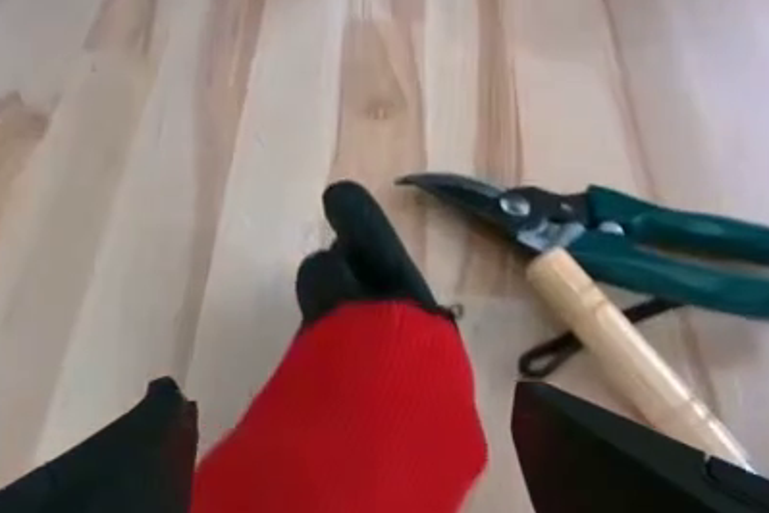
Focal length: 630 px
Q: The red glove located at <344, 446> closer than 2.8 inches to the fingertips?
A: yes
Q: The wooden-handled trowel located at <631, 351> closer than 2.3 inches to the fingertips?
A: no
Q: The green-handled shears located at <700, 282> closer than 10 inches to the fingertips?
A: yes
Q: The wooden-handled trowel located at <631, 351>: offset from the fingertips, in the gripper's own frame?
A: 3.8 inches right, 1.3 inches down, 3.8 inches forward
